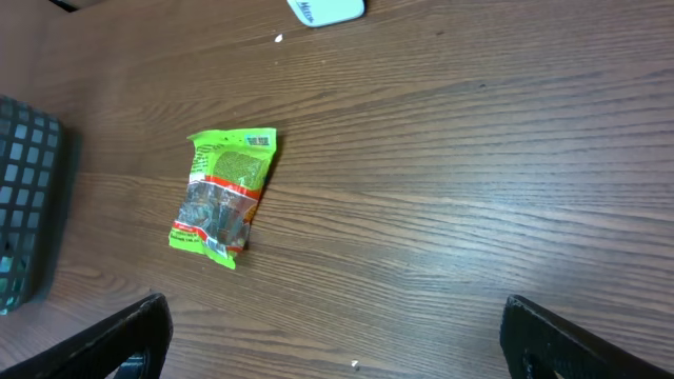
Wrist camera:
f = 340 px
the surface at (199, 151) distance from viewpoint: 45.7 centimeters
measured depth of the surface at (218, 267): 44.1 centimeters
front-most of the surface at (396, 152), the surface at (194, 283): The surface at (396, 152)
depth to the surface at (424, 70): 36.7 centimeters
larger camera distance the surface at (119, 178) or the surface at (461, 151): The surface at (119, 178)
